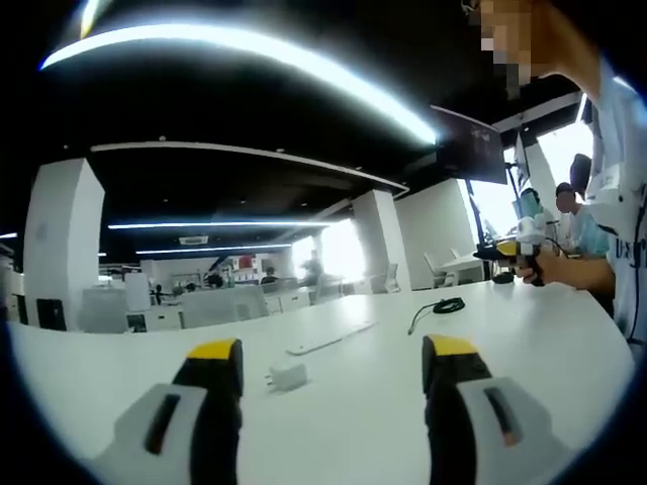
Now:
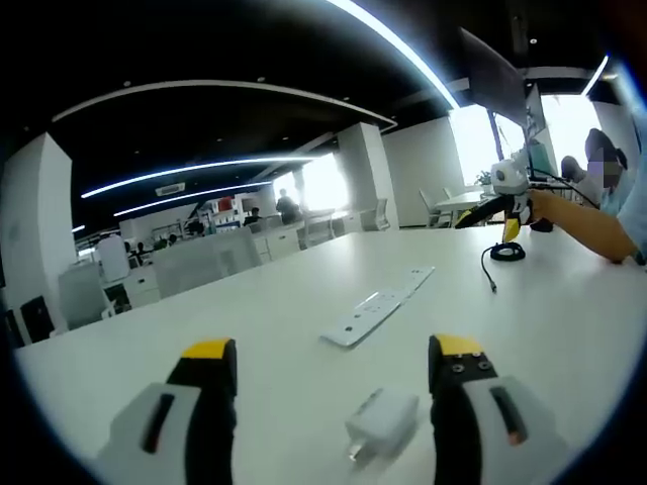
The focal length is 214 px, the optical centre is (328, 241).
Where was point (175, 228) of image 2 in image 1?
[194, 278]
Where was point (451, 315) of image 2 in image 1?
[366, 345]
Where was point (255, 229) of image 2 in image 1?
[272, 289]
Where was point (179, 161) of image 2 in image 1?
[204, 215]
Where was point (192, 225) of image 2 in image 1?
[212, 278]
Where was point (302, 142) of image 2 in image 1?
[320, 209]
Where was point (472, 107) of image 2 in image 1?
hidden
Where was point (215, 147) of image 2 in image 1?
[238, 207]
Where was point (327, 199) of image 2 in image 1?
[343, 264]
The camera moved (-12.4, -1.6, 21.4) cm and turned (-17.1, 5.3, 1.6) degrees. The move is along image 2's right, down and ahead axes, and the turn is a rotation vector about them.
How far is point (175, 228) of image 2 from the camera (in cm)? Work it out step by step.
Same point in image 1: (194, 278)
Lens distortion: too large to triangulate
Depth by eye ~ 484.1 cm
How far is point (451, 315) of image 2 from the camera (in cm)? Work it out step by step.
Same point in image 1: (366, 345)
Lens distortion: too large to triangulate
Depth by eye ~ 24.5 cm
